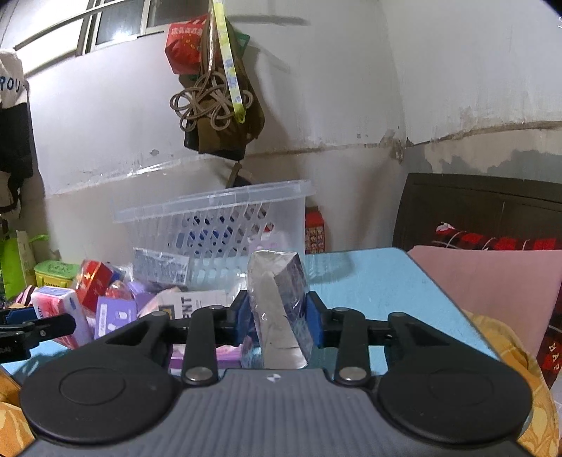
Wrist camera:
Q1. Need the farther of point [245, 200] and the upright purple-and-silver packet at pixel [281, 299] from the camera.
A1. Point [245, 200]

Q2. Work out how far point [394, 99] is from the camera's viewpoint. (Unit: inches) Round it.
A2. Roughly 44 inches

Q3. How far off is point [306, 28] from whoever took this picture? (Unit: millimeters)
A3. Roughly 976 millimeters

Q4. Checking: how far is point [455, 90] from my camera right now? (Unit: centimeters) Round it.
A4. Roughly 77 centimeters

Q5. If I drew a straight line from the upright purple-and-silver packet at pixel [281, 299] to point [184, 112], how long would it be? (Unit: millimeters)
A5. Roughly 887 millimeters

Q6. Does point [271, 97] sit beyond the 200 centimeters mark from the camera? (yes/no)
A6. No

